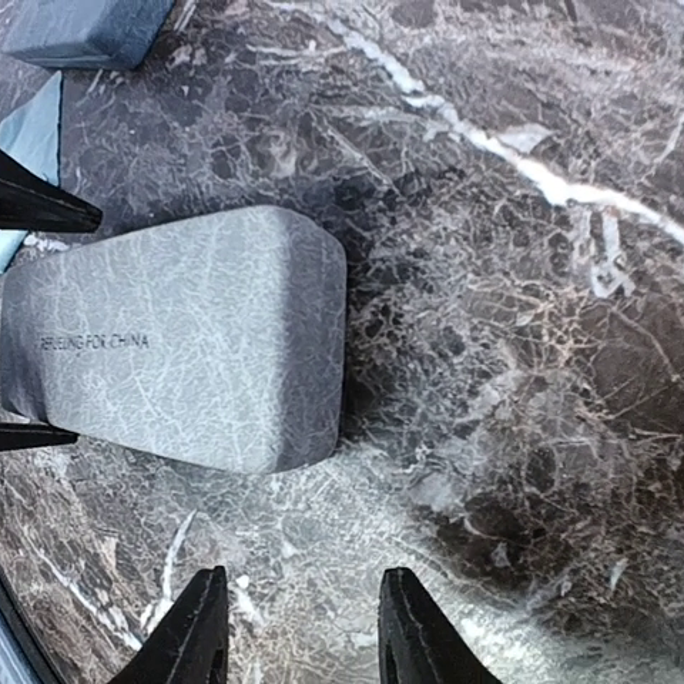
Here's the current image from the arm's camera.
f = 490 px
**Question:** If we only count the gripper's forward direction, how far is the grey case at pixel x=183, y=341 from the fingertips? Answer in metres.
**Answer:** 0.050m

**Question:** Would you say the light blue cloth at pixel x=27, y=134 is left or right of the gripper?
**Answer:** Left

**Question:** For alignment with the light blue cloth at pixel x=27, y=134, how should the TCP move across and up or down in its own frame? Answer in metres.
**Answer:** Left: 0.184m; up: 0.096m

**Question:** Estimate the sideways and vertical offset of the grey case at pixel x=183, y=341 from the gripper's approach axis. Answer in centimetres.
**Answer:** Left: 3.1cm; up: 3.4cm

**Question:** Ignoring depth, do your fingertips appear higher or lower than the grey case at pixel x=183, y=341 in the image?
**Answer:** Lower

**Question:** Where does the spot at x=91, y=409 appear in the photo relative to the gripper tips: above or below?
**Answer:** Above

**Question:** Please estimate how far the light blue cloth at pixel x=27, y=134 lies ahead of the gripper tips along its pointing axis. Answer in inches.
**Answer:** 9.5in

